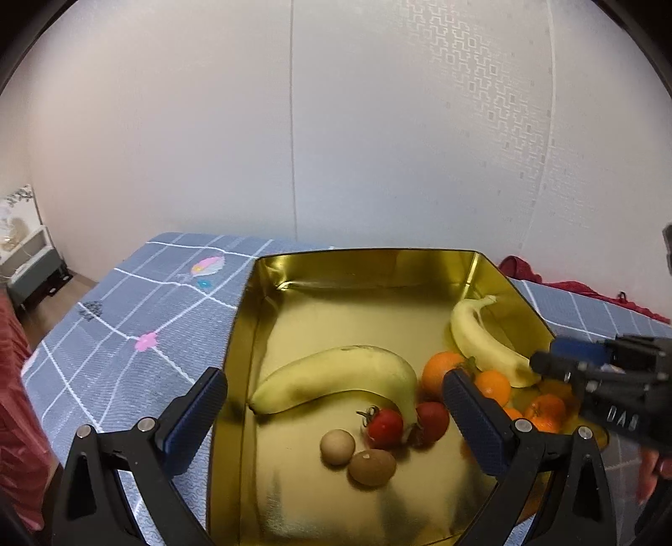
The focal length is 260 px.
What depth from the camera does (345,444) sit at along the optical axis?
0.483 feet

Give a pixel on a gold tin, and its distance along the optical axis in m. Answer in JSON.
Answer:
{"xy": [244, 335], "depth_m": 0.211}

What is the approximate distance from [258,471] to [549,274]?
1.640ft

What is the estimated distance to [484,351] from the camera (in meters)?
0.194

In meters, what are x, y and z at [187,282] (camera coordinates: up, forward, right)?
(0.015, 0.312, -0.199)

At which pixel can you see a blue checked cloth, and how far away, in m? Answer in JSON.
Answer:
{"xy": [127, 319], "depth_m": 0.258}

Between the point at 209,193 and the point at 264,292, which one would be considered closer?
the point at 264,292

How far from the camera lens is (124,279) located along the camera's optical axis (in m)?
0.335

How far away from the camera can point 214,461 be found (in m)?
0.106

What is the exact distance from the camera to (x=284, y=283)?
0.981ft

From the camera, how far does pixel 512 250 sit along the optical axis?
341 millimetres

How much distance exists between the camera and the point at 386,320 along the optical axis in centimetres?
26.3

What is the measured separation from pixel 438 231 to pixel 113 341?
18.93 inches

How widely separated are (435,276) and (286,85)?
0.352 metres

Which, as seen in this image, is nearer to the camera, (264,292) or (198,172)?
(264,292)

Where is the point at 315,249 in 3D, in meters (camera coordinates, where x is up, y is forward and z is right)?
(0.067, 0.391, -0.027)

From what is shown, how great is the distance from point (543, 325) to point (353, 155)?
327 mm

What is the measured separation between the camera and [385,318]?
266 millimetres

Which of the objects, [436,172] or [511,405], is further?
[436,172]
